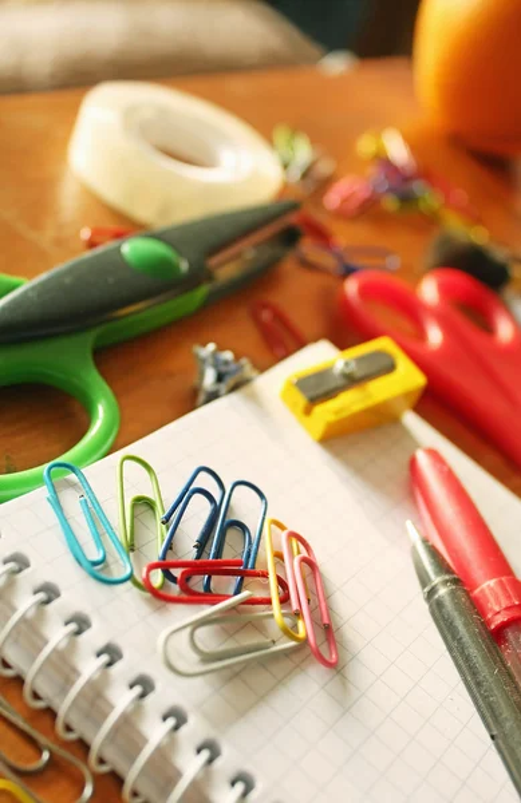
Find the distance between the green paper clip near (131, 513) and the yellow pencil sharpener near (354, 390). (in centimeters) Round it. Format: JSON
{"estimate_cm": 6}
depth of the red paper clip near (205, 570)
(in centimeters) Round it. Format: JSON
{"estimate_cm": 21}
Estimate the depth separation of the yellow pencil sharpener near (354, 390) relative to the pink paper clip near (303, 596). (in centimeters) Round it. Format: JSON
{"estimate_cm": 4}
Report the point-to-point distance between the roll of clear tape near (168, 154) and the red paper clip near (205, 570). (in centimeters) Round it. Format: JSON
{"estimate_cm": 15}
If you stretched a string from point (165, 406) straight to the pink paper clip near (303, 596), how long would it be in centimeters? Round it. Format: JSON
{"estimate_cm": 6}
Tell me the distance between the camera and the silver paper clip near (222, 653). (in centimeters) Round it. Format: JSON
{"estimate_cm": 20}
